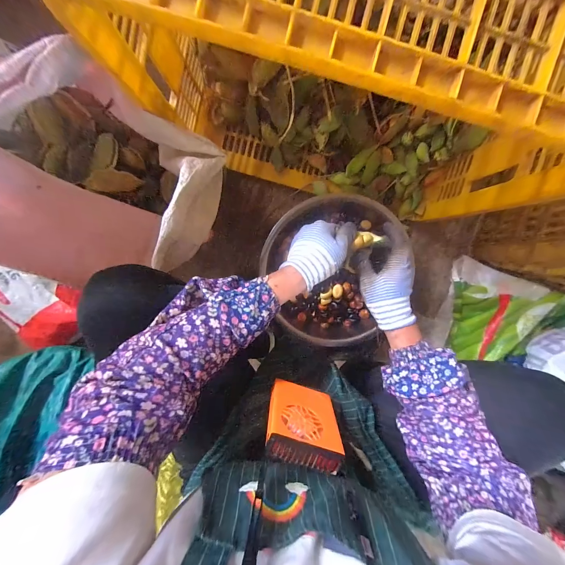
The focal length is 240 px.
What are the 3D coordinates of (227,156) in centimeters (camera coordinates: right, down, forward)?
(-13.4, -30.7, 59.3)

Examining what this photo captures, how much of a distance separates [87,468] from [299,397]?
0.23 m

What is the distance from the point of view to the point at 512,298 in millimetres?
553

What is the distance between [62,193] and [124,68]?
20.7 centimetres

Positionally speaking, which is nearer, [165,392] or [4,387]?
[165,392]

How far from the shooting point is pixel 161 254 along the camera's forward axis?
15.36 inches

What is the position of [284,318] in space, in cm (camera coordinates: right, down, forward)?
(0.6, 8.9, 60.4)

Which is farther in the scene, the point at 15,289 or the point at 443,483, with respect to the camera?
the point at 15,289

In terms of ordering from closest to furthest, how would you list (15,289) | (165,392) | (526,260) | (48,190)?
(165,392), (48,190), (526,260), (15,289)

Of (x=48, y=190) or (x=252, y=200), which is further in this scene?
(x=252, y=200)

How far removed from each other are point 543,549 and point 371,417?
19.0cm

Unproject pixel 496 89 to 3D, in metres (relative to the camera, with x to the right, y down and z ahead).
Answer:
(0.194, -0.175, 0.219)

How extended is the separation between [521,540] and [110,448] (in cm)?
36.7

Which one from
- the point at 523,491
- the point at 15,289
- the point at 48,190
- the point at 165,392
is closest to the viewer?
the point at 165,392

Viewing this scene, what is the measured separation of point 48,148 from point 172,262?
33.9 centimetres

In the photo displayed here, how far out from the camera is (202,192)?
0.43m

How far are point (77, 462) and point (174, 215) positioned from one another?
1.065 feet

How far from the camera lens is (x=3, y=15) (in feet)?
1.86

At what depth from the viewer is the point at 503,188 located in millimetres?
400

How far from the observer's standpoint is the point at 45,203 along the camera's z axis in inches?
14.00

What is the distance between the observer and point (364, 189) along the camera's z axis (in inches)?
23.29

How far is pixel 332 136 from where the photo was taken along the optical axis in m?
0.55

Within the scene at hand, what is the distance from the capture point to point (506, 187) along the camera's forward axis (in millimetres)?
393
